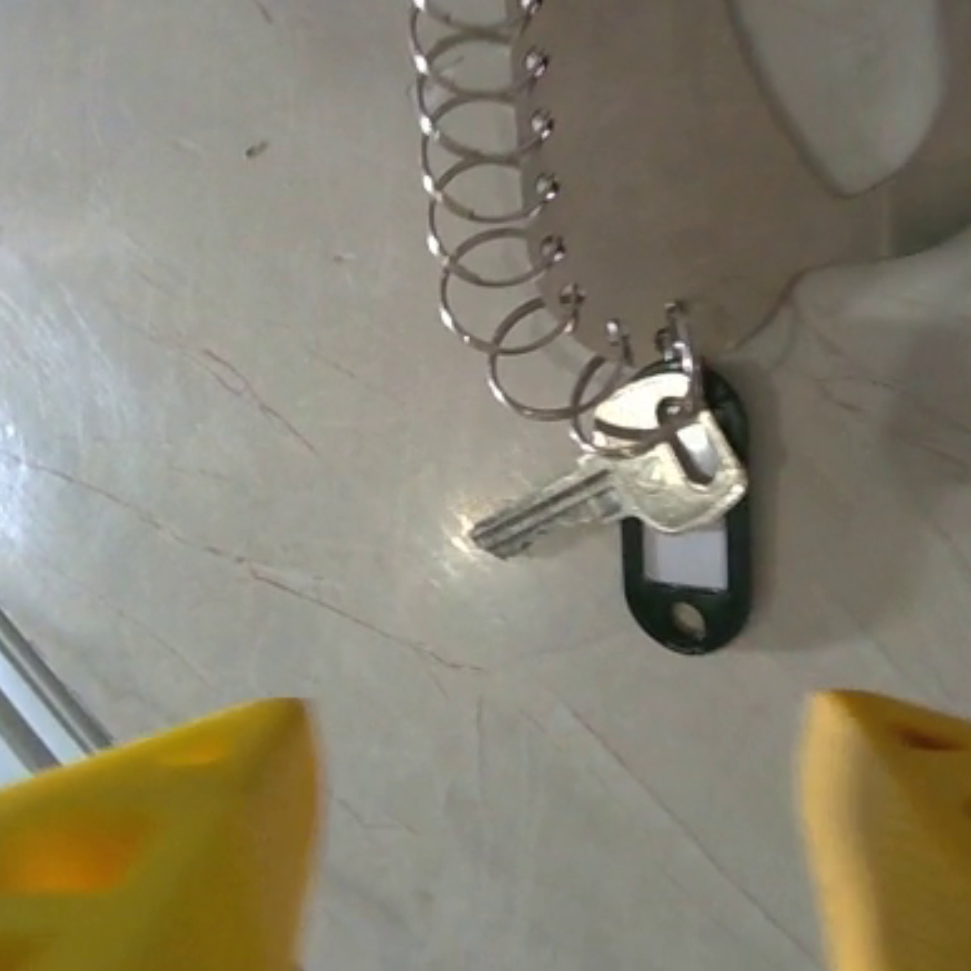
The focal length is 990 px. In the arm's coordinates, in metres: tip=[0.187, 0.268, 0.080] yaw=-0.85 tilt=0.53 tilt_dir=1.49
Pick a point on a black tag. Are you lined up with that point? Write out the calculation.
Black tag: pixel (681, 568)
Where the gripper would land: (724, 562)
Error right in the picture ≈ -0.007 m
Error up in the picture ≈ -0.002 m
Picture right, in the arm's axes = (cos(yaw), sin(yaw)) = (cos(-0.85), sin(-0.85)) = (0.660, -0.751)
Picture up, in the arm's axes = (-sin(yaw), cos(yaw)) = (0.751, 0.660)
Move = error right × picture right + error up × picture up = -0.007 × (0.660, -0.751) + (-0.002) × (0.751, 0.660) = (-0.006, 0.004) m
New position = tip + move = (0.187, 0.268) + (-0.006, 0.004) = (0.181, 0.272) m
Length of the move = √((-0.006)² + 0.004²) = 0.007 m
Lined up (within 0.02 m)? 0.007 < 0.02, so yes
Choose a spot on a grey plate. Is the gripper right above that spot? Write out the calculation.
Grey plate: pixel (894, 51)
Where the gripper would land: (724, 562)
Error right in the picture ≈ 0.025 m
Error up in the picture ≈ 0.077 m
Picture right, in the arm's axes = (cos(yaw), sin(yaw)) = (cos(-0.85), sin(-0.85)) = (0.660, -0.751)
Picture up, in the arm's axes = (-sin(yaw), cos(yaw)) = (0.751, 0.660)
Move = error right × picture right + error up × picture up = 0.025 × (0.660, -0.751) + 0.077 × (0.751, 0.660) = (0.074, 0.032) m
New position = tip + move = (0.187, 0.268) + (0.074, 0.032) = (0.261, 0.300) m
Length of the move = √(0.074² + 0.032²) = 0.081 m
Lined up (within 0.02 m)? 0.081 ≥ 0.02, so no
